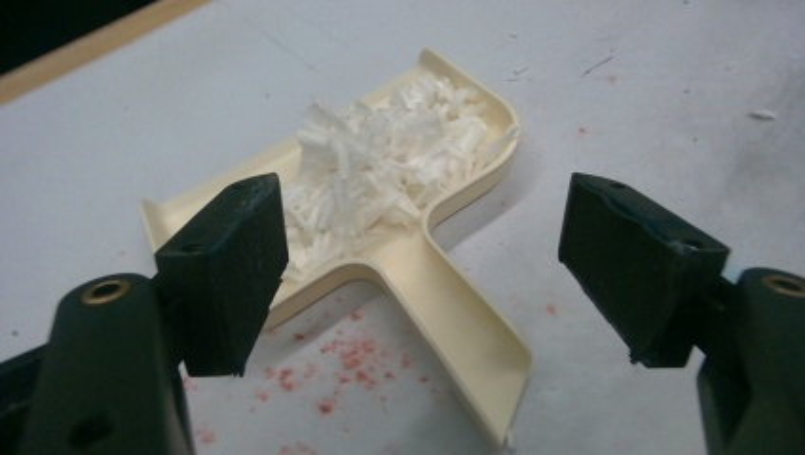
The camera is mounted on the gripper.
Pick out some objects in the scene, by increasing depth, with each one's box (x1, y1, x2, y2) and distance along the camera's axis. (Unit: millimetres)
1. cream plastic dustpan: [142, 49, 532, 447]; 150 mm
2. red crumb: [194, 427, 216, 446]; 151 mm
3. white plastic shaving: [283, 76, 516, 281]; 175 mm

